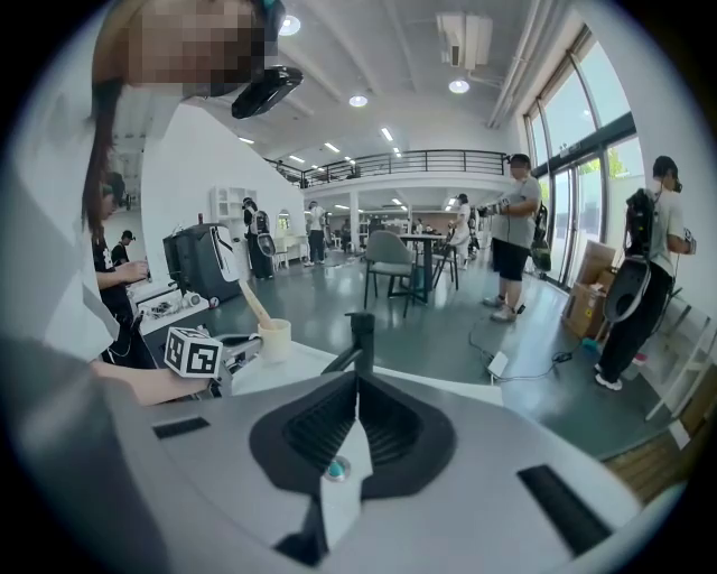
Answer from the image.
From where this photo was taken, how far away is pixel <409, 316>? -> ~162 cm
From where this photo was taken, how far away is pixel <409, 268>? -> ~156 cm
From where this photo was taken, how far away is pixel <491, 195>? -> ~506 cm
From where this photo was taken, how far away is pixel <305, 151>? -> ~671 cm
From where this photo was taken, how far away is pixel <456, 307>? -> ~176 cm
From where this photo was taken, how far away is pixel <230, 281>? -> ~198 cm
